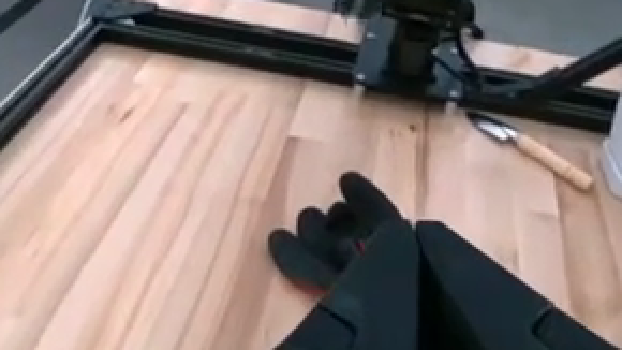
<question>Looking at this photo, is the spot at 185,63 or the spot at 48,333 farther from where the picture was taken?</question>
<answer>The spot at 185,63.</answer>
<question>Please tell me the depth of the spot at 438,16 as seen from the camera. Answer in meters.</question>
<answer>About 0.733 metres.</answer>
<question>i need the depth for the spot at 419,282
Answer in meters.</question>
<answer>About 0.085 metres.</answer>
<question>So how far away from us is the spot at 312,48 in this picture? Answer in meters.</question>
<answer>About 0.842 metres.</answer>
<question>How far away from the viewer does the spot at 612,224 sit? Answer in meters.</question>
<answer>About 0.659 metres.</answer>
